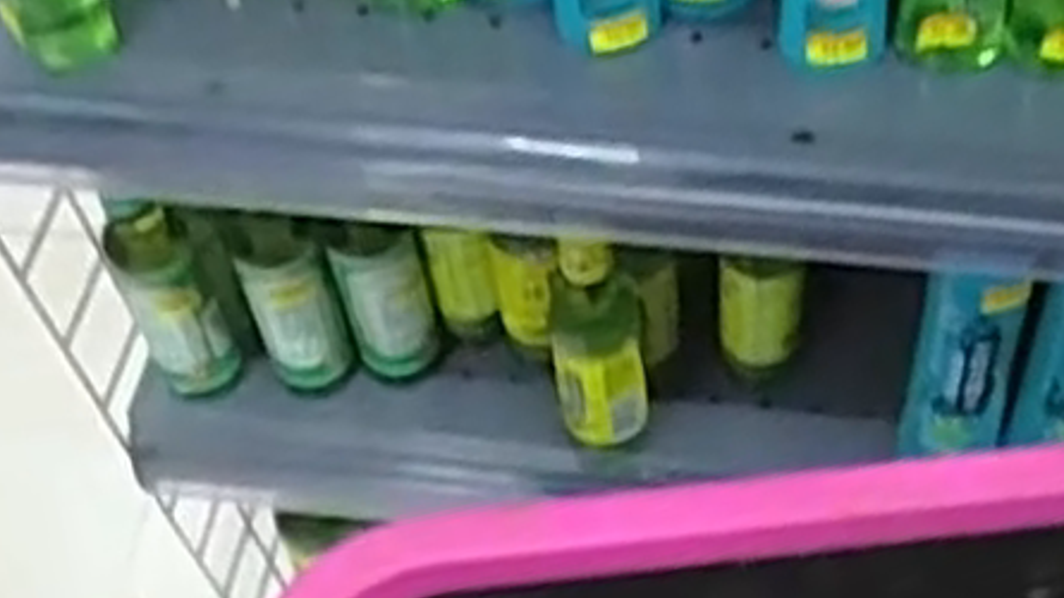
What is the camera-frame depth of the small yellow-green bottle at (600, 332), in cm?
70.3
